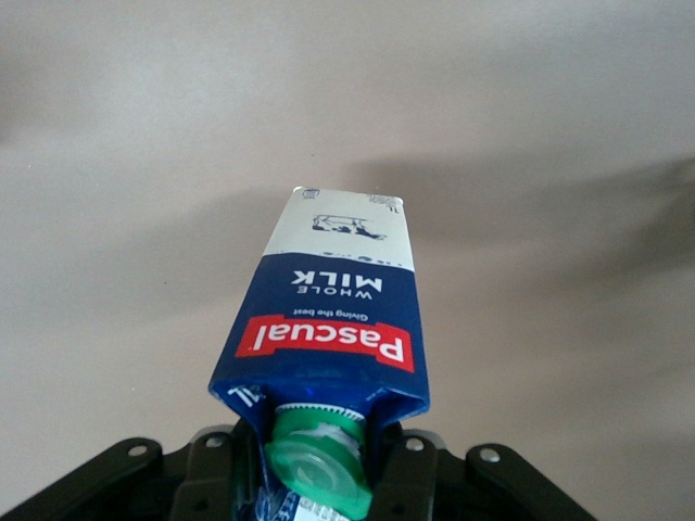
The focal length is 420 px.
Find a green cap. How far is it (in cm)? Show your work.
Location: (315, 466)
Endpoints: (273, 432), (364, 475)
Size in the image = √((364 − 273)² + (475 − 432)²) = 101 px
Actual size ≈ 3.0 cm
Depth = focal length × actual size / size in the image = 420 × 3.0 / 101 = 12.5 cm
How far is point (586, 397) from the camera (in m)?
0.512
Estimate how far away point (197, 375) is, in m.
0.489
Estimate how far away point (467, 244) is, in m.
0.427
